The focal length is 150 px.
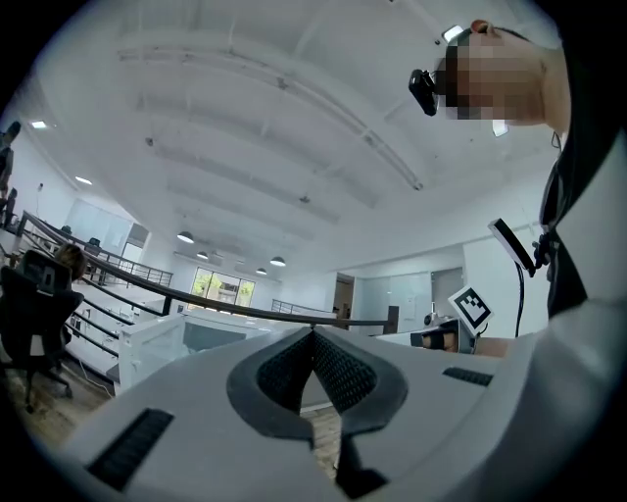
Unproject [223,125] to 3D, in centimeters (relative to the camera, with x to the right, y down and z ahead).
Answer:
(-167.8, -237.6, 203.6)

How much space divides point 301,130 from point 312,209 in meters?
2.298

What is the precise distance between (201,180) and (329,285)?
5224 millimetres

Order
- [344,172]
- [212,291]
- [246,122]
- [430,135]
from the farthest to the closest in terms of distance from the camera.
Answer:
[212,291], [344,172], [246,122], [430,135]

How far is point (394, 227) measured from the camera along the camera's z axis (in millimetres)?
3036

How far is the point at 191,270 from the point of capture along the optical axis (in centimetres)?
588.0

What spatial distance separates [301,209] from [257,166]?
1712mm

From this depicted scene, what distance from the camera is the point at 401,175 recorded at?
2.363 meters

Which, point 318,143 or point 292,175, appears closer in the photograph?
point 318,143

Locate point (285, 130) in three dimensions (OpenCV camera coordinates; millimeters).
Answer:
(-492, -2167, 2196)

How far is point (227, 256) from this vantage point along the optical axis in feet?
21.677

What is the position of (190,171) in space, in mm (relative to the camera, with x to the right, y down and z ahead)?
(-3419, -2267, 3139)

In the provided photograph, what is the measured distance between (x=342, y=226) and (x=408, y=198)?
7.087 ft

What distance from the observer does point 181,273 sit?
5.660 metres

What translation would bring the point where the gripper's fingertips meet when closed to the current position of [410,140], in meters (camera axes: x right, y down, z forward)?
(1.539, -1.822, 1.661)

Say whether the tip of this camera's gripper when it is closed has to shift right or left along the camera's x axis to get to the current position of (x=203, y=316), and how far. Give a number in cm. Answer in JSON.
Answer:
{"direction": "left", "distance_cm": 53.9}

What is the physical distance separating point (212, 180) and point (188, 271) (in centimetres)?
477.2

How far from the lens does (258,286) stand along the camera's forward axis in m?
6.846

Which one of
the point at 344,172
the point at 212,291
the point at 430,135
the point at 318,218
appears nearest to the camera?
the point at 430,135

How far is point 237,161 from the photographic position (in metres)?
2.987

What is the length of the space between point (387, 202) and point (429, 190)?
1056mm

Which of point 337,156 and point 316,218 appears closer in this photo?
point 337,156

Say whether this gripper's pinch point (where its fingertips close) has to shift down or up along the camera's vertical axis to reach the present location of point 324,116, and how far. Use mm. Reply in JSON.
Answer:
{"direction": "up", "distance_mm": 1959}

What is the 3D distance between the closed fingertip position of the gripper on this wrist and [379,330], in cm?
541.1

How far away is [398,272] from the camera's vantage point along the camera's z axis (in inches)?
176.31

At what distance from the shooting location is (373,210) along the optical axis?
366.7cm

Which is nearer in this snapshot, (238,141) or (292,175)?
(238,141)
